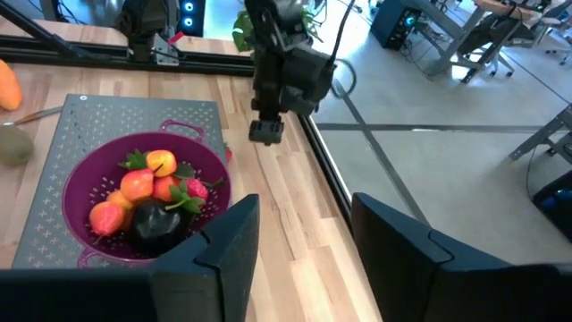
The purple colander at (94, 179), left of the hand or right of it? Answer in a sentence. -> To line up with the purple colander at (94, 179), the gripper must shift left.
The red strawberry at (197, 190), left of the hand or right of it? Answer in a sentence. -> To line up with the red strawberry at (197, 190), the gripper must shift left.
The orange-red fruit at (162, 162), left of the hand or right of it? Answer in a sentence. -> To line up with the orange-red fruit at (162, 162), the gripper must shift left.
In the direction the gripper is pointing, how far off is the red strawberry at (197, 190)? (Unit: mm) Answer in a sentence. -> The approach depth from the fingertips to the red strawberry at (197, 190) is about 166 mm.
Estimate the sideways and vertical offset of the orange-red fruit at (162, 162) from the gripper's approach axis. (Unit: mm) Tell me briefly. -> You'd move 138 mm to the left and 53 mm down.
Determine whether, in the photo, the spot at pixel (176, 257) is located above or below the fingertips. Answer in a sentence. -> The spot at pixel (176, 257) appears below the fingertips in the photo.
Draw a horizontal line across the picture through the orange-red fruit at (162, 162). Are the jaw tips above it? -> No.
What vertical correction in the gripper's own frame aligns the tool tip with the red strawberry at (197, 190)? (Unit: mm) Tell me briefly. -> The gripper should go 77 mm down.
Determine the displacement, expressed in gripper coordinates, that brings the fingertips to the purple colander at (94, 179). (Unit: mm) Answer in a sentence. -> You'd move 206 mm to the left, 68 mm down and 174 mm forward.
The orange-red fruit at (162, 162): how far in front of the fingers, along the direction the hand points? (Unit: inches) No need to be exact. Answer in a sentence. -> The remaining forward travel before the fingers are even with the orange-red fruit at (162, 162) is 7 in.
